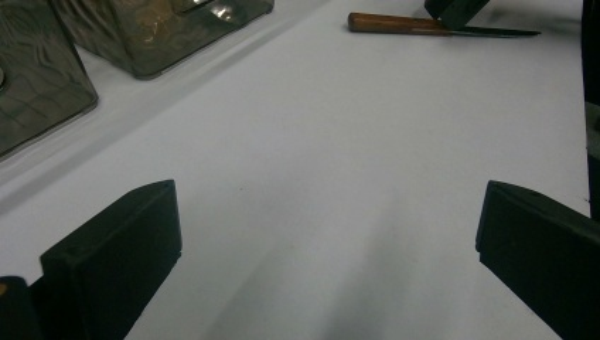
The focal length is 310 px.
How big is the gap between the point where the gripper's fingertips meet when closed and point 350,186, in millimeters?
57

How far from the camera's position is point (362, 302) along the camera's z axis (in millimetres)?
130

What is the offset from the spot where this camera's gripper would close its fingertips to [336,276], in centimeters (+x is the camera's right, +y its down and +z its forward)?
(0.6, 4.0, 2.3)

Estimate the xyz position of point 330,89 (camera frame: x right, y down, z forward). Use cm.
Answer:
(2.2, -5.7, 22.0)

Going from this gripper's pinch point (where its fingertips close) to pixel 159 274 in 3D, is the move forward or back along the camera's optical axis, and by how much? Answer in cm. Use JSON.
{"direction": "back", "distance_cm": 4.0}

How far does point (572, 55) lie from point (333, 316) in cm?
34.8

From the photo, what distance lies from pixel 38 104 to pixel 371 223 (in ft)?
0.59

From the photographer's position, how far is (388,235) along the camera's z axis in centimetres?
15.2

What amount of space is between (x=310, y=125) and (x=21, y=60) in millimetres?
147

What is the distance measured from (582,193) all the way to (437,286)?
0.12 metres

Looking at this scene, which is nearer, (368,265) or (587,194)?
(368,265)

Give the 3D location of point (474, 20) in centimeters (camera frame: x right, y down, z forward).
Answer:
(18.3, -15.7, 32.0)

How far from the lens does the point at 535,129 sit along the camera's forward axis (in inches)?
8.59

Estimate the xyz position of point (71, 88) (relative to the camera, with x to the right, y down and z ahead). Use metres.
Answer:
(-0.124, -0.044, 0.166)

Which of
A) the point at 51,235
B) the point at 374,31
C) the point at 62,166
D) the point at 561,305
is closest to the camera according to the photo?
the point at 561,305

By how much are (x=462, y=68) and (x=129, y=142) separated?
0.850 ft

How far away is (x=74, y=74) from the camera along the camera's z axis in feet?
0.54

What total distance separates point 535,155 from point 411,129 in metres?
0.08

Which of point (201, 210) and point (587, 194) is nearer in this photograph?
point (201, 210)

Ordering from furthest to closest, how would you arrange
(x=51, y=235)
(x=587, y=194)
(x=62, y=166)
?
1. (x=587, y=194)
2. (x=62, y=166)
3. (x=51, y=235)

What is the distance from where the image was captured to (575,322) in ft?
0.20

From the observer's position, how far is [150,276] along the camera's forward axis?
70 millimetres

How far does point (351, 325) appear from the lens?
124 millimetres

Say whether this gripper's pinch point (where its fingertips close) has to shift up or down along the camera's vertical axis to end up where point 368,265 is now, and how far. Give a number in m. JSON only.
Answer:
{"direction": "down", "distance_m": 0.037}

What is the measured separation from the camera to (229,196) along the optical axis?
0.511 ft

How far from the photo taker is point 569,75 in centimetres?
27.1

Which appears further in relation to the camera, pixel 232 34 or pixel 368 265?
pixel 232 34
